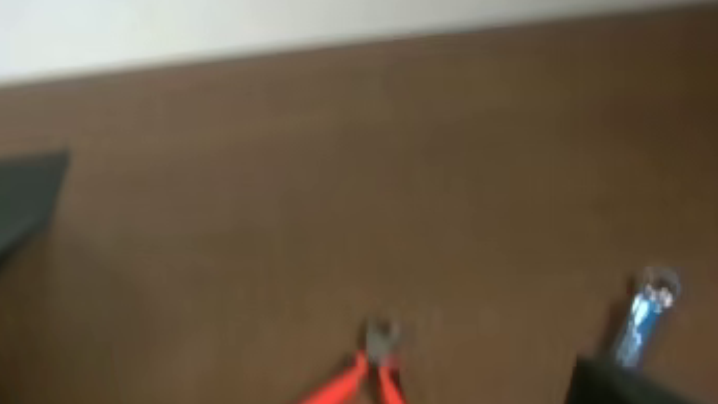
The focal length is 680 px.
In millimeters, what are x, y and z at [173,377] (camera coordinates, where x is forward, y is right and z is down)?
(344, -95, 90)

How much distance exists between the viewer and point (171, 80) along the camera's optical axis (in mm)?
592

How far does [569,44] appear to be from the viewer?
0.616 metres

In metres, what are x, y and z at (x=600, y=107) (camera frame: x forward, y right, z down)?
(0.535, 0.176, -0.072)

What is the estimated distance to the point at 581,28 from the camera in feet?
2.101

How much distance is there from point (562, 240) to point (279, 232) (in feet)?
0.546

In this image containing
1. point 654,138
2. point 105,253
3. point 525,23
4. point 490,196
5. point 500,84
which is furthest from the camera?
point 525,23

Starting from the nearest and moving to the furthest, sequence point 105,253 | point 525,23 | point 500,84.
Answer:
point 105,253, point 500,84, point 525,23

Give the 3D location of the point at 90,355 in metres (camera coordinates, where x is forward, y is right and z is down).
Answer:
(0.353, -0.144, 0.083)

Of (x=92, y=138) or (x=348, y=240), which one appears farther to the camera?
(x=92, y=138)

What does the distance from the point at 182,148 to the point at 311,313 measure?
0.641 ft

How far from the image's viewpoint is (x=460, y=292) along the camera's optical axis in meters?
0.390

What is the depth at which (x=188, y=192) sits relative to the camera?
1.521 ft

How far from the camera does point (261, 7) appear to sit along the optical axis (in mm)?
605

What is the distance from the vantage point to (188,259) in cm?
41.1

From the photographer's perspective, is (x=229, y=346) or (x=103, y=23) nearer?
(x=229, y=346)

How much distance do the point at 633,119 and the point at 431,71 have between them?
156mm

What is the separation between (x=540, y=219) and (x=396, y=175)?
0.095m

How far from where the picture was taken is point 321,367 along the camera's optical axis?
35.0cm

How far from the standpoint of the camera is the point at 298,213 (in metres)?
0.444

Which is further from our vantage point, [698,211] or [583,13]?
[583,13]

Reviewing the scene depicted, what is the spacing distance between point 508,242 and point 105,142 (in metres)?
0.309

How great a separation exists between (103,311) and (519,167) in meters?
0.285
